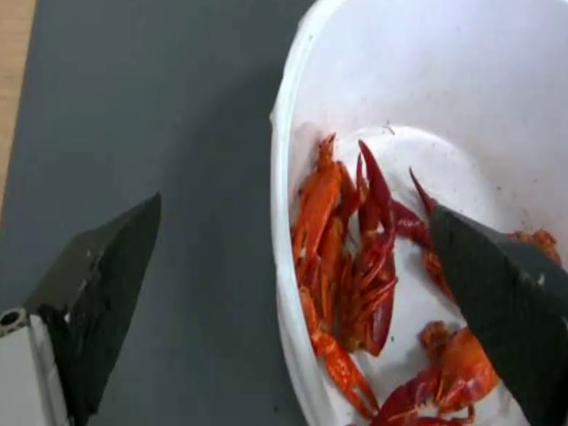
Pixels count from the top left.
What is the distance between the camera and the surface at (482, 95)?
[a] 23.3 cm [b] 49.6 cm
a

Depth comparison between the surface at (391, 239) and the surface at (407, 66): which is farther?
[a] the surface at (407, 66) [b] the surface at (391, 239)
a

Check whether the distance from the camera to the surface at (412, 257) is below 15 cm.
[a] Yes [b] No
b

